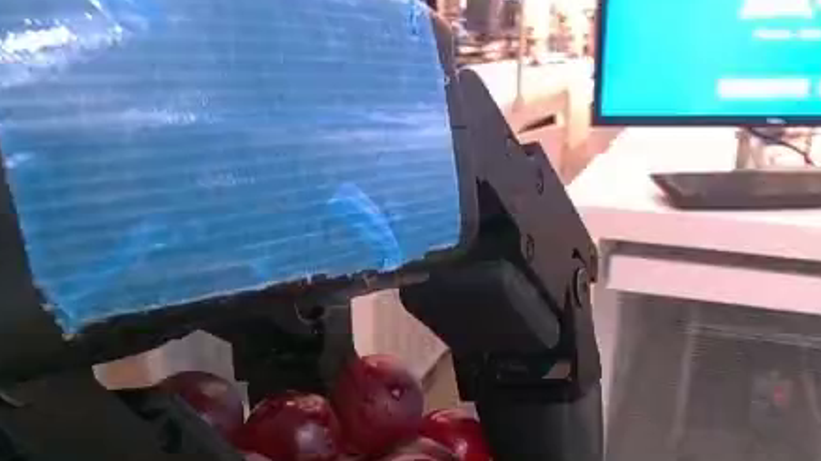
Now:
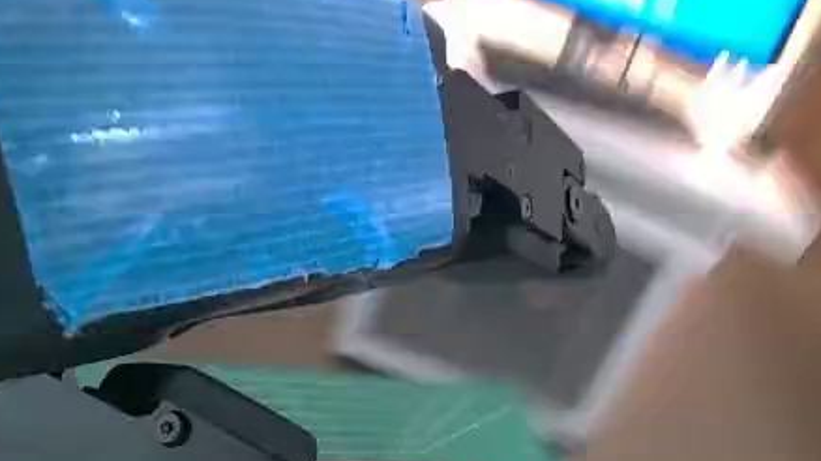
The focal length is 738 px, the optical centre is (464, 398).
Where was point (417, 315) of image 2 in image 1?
[652, 445]
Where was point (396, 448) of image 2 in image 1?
out of view
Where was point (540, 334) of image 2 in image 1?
[787, 437]
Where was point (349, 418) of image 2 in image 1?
out of view
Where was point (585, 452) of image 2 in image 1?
out of view
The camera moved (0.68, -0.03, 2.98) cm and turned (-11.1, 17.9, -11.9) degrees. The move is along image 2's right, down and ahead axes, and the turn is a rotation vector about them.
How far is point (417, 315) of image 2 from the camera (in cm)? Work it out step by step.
Match in image 1: (652, 445)
Lens distortion: small
With the camera's turn undone = (652, 445) rotated by (11.1, -17.9, 11.9) degrees = (420, 315)
Disparity in x = 420 - 417 = 3 px, too small to triangulate
Estimated depth ≈ 164.5 cm
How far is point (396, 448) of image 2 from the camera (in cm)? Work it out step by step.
Match in image 1: out of view, so can't triangulate
Estimated depth ≈ 44.2 cm
